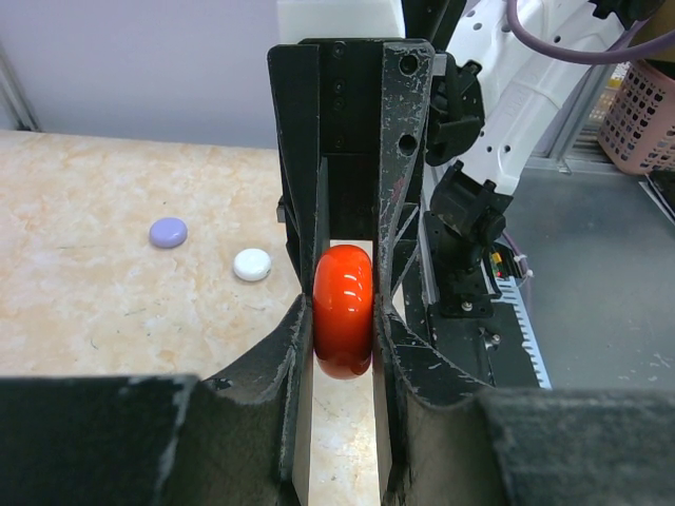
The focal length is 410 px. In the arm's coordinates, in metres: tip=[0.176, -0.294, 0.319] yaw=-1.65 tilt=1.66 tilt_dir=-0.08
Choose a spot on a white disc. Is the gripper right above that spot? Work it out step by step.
White disc: at (251, 263)
Spot straight below the gripper: (345, 306)
Error right in the picture ≈ -0.122 m
Error up in the picture ≈ 0.280 m
Picture right, in the arm's axes = (cos(yaw), sin(yaw)) = (cos(-1.65), sin(-1.65)) = (-0.079, -0.997)
Picture up, in the arm's axes = (-sin(yaw), cos(yaw)) = (0.997, -0.079)
Move = error right × picture right + error up × picture up = -0.122 × (-0.079, -0.997) + 0.280 × (0.997, -0.079) = (0.289, 0.100) m
Target = tip + move = (0.176, -0.294) + (0.289, 0.100) = (0.465, -0.194) m
Distance to move = √(0.289² + 0.100²) = 0.306 m
Lined up (within 0.02 m)? 0.306 ≥ 0.02, so no
